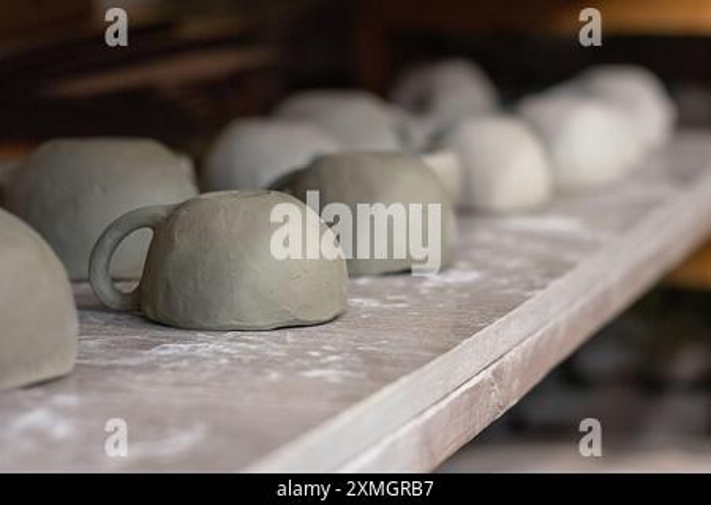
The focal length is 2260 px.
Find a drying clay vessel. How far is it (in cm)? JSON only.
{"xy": [223, 265], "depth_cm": 113.5}
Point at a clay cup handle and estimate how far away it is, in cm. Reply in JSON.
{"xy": [109, 250], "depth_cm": 116.2}
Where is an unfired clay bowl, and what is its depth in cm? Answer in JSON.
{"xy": [376, 190], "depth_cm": 131.1}
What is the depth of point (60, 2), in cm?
170.0
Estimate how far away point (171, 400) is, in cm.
102.5
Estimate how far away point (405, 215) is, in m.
1.309
